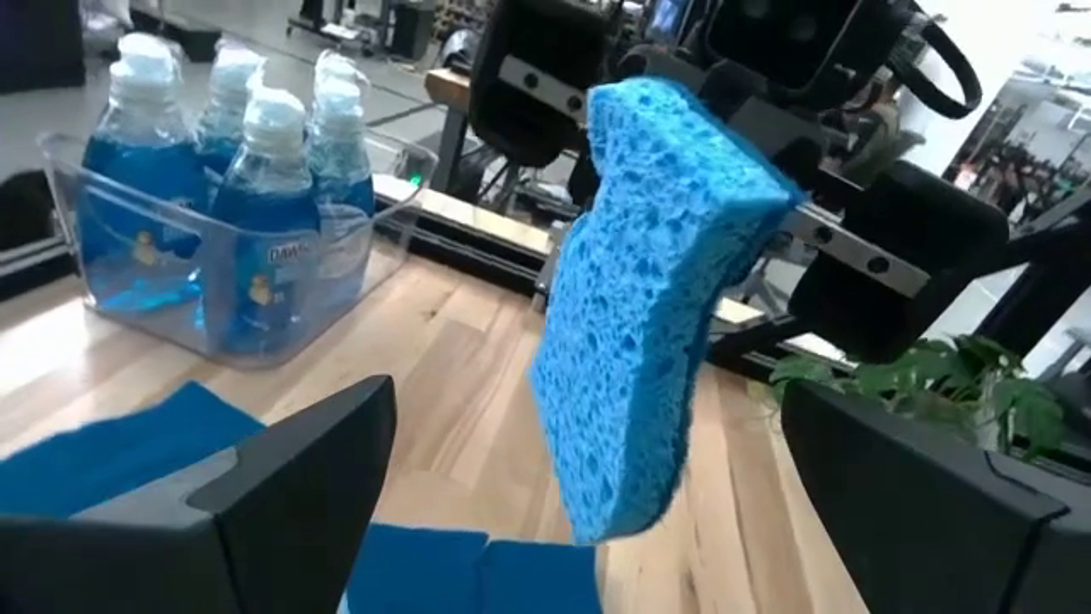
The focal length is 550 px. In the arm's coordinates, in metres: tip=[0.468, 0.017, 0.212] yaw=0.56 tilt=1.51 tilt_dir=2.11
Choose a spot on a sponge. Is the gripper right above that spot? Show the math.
Sponge: at (694, 198)
Where the gripper would land: (600, 408)
Error right in the image ≈ 0.001 m
Error up in the image ≈ 0.001 m
Image right, in the arm's axes = (cos(yaw), sin(yaw)) = (cos(0.56), sin(0.56)) = (0.847, 0.531)
Image up, in the arm's axes = (-sin(yaw), cos(yaw)) = (-0.531, 0.847)
Move = error right * image right + error up * image up = 0.001 * (0.847, 0.531) + 0.001 * (-0.531, 0.847) = (0.000, 0.001) m
Goal = tip + move = (0.468, 0.017) + (0.000, 0.001) = (0.468, 0.018) m
Length of the move = sqrt(0.000^2 + 0.001^2) = 0.001 m
Lined up (within 0.02 m)? 0.001 < 0.02, so yes
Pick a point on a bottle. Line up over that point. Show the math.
Bottle: at (259, 280)
Where the gripper would land: (600, 408)
Error right in the image ≈ -0.162 m
Error up in the image ≈ 0.224 m
Image right, in the arm's axes = (cos(yaw), sin(yaw)) = (cos(0.56), sin(0.56)) = (0.847, 0.531)
Image up, in the arm's axes = (-sin(yaw), cos(yaw)) = (-0.531, 0.847)
Move = error right * image right + error up * image up = -0.162 * (0.847, 0.531) + 0.224 * (-0.531, 0.847) = (-0.256, 0.104) m
Goal = tip + move = (0.468, 0.017) + (-0.256, 0.104) = (0.212, 0.121) m
Length of the move = sqrt((-0.256)^2 + 0.104^2) = 0.276 m
Lined up before the move (within 0.02 m)? 0.276 >= 0.02, so no
